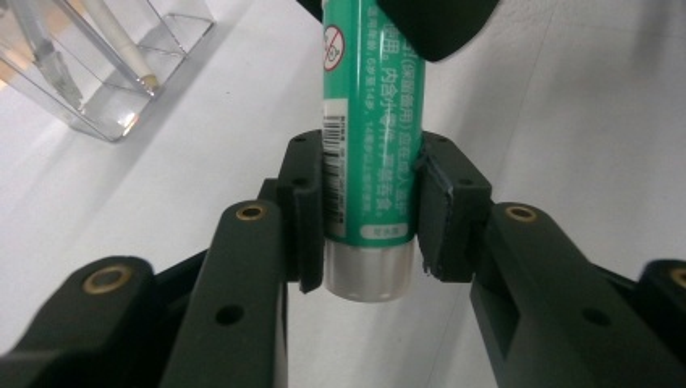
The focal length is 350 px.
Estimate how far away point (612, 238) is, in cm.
14.9
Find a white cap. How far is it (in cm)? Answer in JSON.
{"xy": [368, 272], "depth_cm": 10.1}
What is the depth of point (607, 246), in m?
0.148
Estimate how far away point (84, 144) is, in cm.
24.4
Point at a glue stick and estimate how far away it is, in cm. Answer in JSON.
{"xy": [372, 62], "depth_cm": 8.7}
